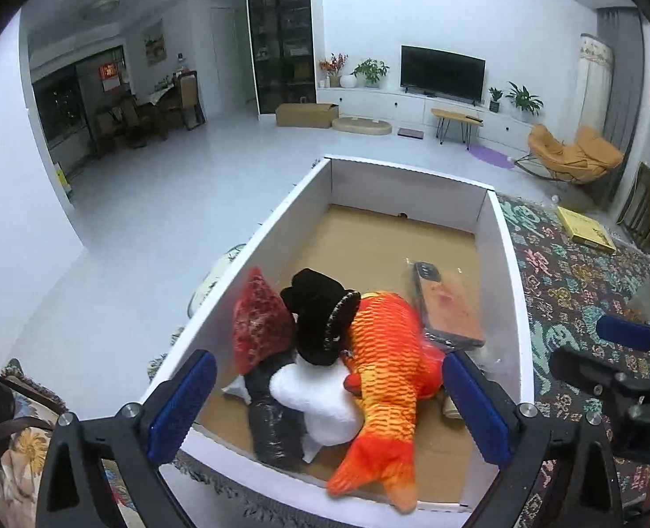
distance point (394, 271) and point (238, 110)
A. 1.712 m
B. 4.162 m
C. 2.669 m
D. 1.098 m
B. 4.162 m
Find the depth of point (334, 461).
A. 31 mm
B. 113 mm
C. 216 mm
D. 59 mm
C. 216 mm
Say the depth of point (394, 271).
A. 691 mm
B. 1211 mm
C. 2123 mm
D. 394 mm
D. 394 mm
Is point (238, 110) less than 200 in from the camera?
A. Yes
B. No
A. Yes
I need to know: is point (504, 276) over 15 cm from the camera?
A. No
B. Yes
B. Yes
